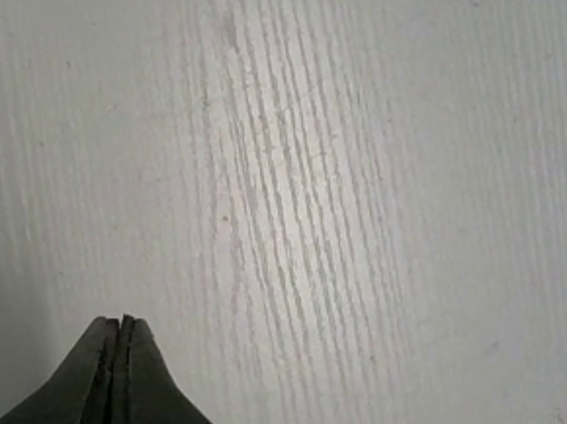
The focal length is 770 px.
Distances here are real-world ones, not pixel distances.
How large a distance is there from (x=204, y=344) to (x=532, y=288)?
11.2 cm

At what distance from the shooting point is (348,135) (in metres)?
0.26

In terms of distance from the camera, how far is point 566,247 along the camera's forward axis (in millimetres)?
274

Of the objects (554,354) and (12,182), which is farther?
(554,354)

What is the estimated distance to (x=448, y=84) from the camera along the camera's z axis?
26.8cm

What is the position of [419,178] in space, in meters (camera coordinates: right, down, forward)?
(0.044, -0.011, 0.265)

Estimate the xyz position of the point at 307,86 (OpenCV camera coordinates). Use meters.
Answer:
(0.007, -0.041, 0.259)

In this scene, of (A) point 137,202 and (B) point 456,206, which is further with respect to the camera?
(B) point 456,206

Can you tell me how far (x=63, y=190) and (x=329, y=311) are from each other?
9.6 cm

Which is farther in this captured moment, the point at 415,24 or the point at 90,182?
the point at 415,24

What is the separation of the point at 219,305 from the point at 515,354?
10.1cm

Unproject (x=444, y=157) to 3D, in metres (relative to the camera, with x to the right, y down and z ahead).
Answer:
(0.052, -0.018, 0.267)

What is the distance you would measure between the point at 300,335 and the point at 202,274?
0.04 meters

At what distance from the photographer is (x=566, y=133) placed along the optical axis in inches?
10.86

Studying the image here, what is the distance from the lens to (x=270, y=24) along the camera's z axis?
257 mm

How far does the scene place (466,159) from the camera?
0.27 m

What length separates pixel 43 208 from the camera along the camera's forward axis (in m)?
0.24

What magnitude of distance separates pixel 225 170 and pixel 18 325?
8.4 centimetres

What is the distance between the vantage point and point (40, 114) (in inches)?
9.49

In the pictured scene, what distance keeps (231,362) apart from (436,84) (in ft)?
0.38

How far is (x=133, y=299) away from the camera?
0.803 ft
